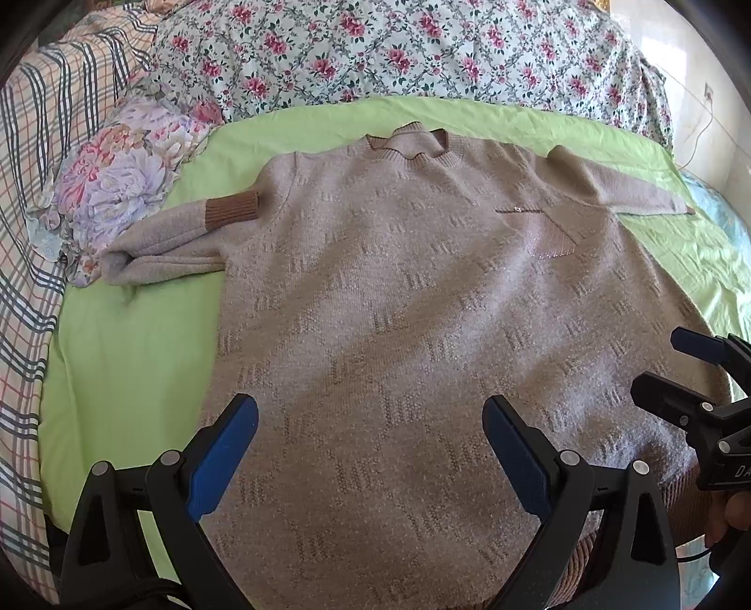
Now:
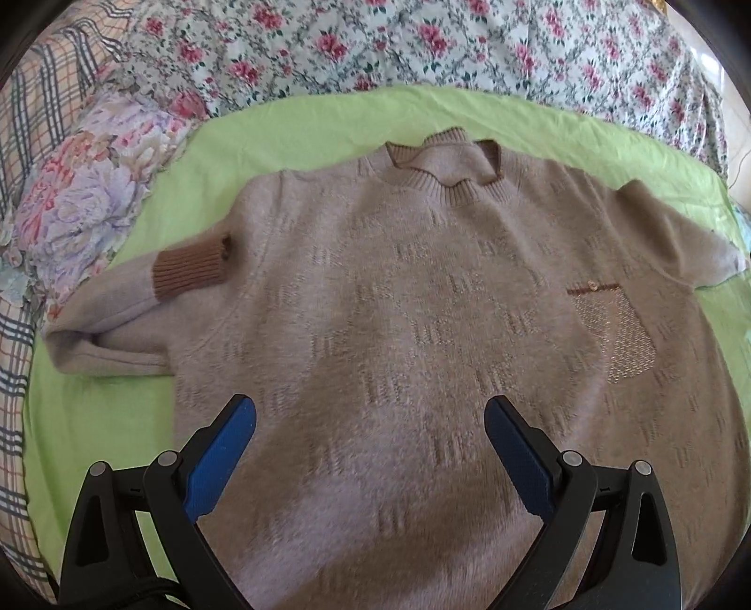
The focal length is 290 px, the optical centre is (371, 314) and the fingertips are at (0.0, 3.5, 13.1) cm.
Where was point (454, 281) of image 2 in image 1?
[414, 204]
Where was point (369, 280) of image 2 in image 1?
[358, 206]
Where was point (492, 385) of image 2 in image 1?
[441, 249]
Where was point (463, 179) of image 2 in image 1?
[419, 152]
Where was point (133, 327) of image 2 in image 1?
[184, 247]
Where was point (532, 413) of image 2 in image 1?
[470, 262]
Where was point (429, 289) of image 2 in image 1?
[397, 208]
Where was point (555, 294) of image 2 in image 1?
[485, 210]
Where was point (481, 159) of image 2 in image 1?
[433, 141]
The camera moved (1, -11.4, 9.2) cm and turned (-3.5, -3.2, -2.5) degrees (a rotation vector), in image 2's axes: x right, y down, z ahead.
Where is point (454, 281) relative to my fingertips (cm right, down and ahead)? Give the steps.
Same point in image 1: (414, 204)
Lens distortion: too large to triangulate
Estimated depth: about 19.4 cm
Right of the camera: about 5.8 cm
Down from the camera: about -2.3 cm
From the fingertips = (right, down, depth) - fingertips = (5.8, -2.3, 19.4) - (0.0, 3.5, 13.1) = (5.8, -5.8, 6.3) cm
Is that point where the fingertips would close? no
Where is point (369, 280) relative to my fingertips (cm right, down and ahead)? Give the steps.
Same point in image 1: (358, 206)
Lens distortion: too large to triangulate
Estimated depth: about 20.0 cm
Right of the camera = (x - centre x) * depth / focal length = (369 - 371) * 20.0 / 290 = -0.1 cm
Down from the camera = (y - centre y) * depth / focal length = (280 - 314) * 20.0 / 290 = -2.3 cm
From the fingertips = (right, down, depth) - fingertips = (-0.1, -2.3, 20.0) - (0.0, 3.5, 13.1) = (-0.1, -5.8, 6.9) cm
Is that point where the fingertips would close? no
